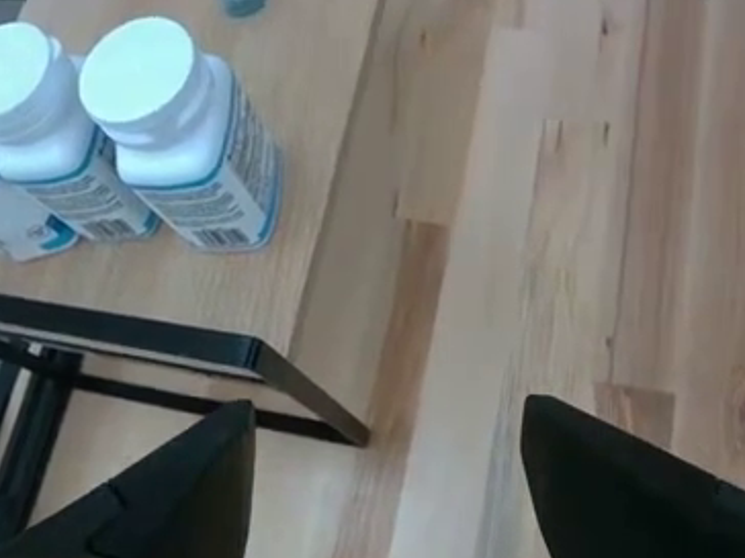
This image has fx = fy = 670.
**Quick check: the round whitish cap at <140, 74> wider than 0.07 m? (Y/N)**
N

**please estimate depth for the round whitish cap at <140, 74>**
0.199 m

